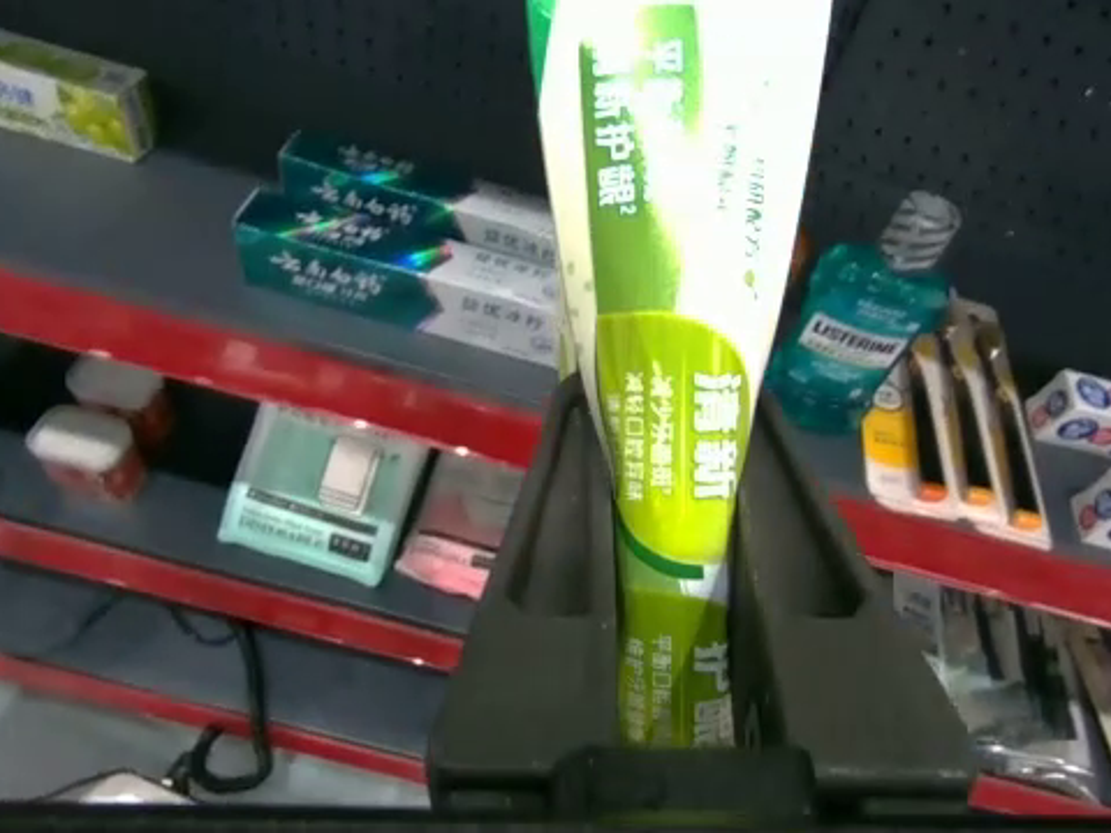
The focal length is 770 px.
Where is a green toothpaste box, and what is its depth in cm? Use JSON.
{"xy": [399, 276], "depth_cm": 47.0}
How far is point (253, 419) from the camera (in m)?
0.900
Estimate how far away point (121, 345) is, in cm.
48.5
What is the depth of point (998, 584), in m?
0.495
